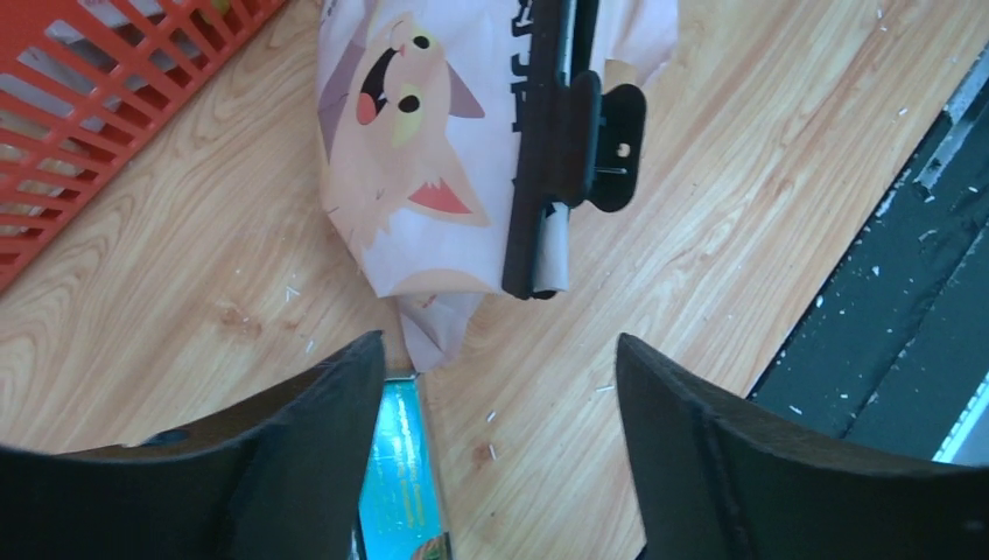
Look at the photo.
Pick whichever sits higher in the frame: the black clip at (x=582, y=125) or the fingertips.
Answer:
The black clip at (x=582, y=125).
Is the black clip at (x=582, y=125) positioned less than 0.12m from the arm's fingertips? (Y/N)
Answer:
Y.
